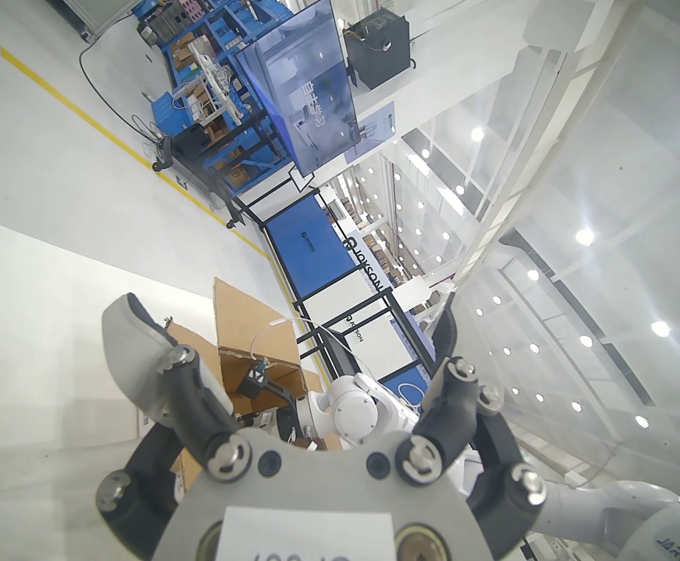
For this image, is the surface at (231, 277) less than 5 meters away from the camera?
Options: No | Yes
Yes
How much distance lies between the surface at (365, 107) and the surface at (231, 277), point to point?
Options: 0.40 meters | 1.40 meters | 0.75 meters | 2.62 meters
2.62 meters
The surface at (498, 325) vs the surface at (78, 331): is the first one farther from the camera?
Options: No | Yes
Yes
How far into the scene is the surface at (229, 120), counting from the camera?
Options: 1.25 meters | 0.64 meters | 2.46 meters | 0.32 meters
2.46 meters
Distance from the surface at (498, 325) to the surface at (78, 331)?
Options: 3.37 meters | 0.77 meters | 7.06 meters | 1.61 meters
7.06 meters
